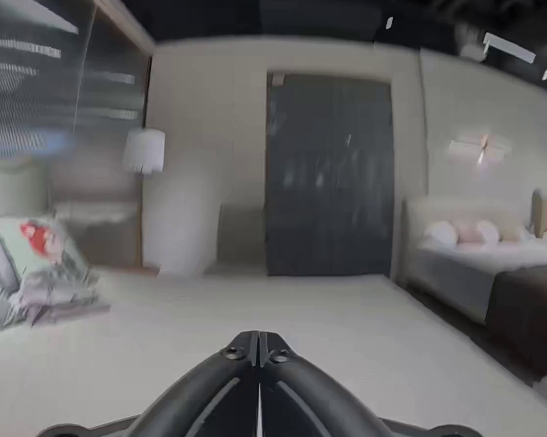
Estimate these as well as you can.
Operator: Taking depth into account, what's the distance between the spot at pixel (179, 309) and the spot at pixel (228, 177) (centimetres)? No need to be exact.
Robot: about 208 cm
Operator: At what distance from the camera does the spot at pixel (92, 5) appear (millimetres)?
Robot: about 1499 mm
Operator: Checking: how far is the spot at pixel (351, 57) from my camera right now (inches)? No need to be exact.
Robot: about 110 in
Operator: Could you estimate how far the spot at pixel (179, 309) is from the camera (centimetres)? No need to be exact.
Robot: about 94 cm
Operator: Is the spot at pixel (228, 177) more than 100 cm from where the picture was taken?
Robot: yes
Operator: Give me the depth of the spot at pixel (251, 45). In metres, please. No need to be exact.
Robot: about 2.77 m
